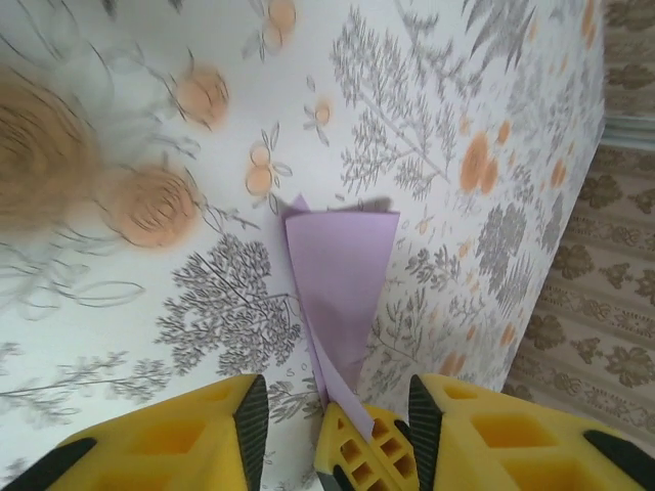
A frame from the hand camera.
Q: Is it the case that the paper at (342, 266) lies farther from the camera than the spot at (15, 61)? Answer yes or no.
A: Yes.
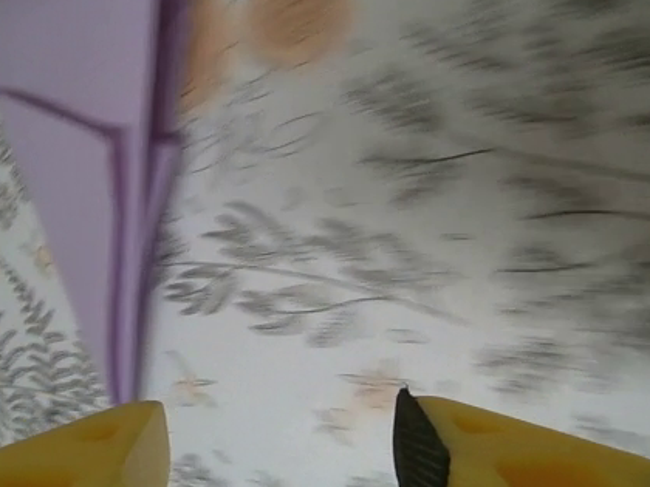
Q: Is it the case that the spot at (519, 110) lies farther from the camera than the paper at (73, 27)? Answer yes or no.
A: No.
